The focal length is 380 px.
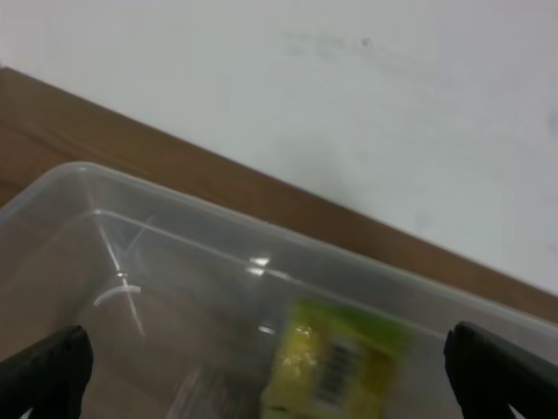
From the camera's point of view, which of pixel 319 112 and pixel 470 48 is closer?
pixel 470 48

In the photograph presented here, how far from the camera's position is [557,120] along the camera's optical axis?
223 mm

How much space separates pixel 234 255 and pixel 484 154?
17.9cm

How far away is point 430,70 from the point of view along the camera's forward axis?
0.236 m

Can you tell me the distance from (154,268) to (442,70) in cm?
22.2

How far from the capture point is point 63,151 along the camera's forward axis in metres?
0.351

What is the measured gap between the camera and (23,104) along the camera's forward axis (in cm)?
39.2

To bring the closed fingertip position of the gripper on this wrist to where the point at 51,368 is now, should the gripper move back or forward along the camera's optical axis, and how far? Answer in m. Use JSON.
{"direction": "back", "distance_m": 0.019}

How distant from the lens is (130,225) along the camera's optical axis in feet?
0.750

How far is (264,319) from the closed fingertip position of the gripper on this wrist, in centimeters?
15.8

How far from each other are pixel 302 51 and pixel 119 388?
0.811 ft

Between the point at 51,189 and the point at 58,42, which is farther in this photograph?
the point at 58,42

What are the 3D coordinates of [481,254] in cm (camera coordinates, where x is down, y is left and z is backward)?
(3.6, -16.4, -30.7)

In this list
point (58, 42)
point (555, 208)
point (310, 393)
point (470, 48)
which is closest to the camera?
point (310, 393)

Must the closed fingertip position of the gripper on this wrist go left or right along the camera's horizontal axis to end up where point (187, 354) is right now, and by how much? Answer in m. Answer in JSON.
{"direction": "left", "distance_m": 0.055}

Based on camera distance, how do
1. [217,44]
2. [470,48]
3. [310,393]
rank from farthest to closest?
[217,44], [470,48], [310,393]

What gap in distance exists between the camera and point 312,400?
18.3 cm

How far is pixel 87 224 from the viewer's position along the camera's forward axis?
0.764 ft

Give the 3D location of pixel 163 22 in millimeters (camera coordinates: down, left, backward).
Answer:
(-148, 92, -295)

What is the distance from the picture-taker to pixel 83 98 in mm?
407

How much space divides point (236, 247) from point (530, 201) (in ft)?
0.671

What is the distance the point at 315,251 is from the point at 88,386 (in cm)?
15.8

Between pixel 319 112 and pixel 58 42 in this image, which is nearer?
pixel 319 112

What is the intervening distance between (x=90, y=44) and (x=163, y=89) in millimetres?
83

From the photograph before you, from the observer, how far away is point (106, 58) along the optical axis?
349mm

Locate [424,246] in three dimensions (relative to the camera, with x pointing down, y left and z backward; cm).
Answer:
(3.1, -12.4, -32.4)

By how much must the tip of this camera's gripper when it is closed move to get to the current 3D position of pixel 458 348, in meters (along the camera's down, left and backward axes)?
(-0.001, -0.046, 0.005)
